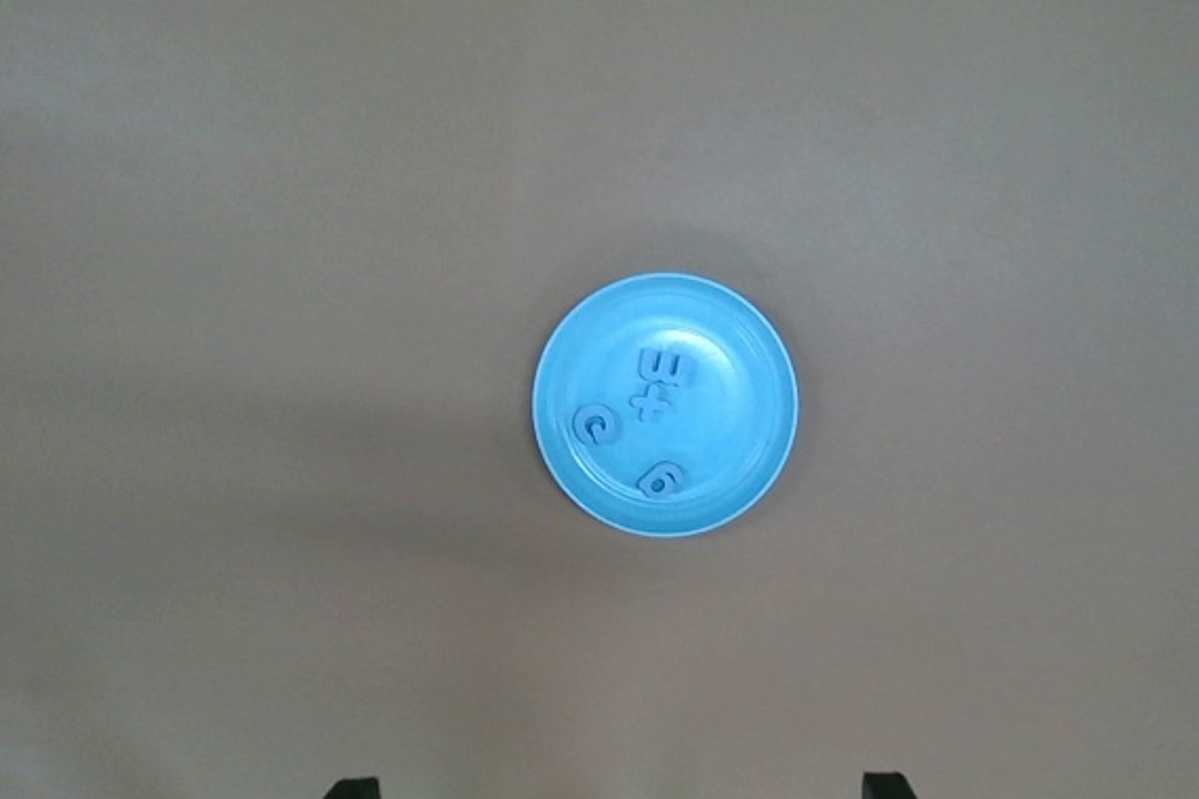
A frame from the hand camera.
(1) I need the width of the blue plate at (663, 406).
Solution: ~0.20 meters
